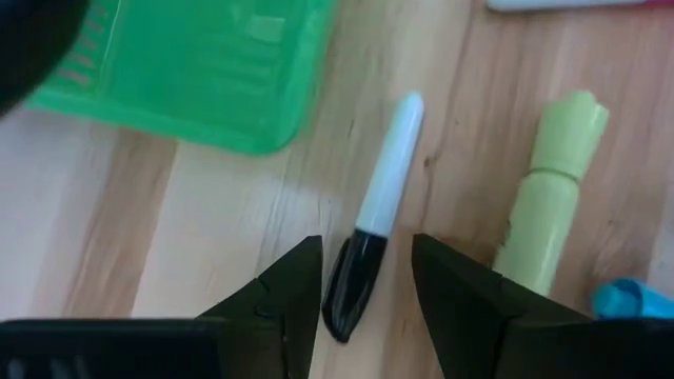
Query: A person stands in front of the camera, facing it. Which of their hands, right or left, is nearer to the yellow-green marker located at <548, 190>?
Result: left
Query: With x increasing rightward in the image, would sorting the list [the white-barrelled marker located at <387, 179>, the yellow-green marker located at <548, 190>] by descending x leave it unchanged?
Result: no
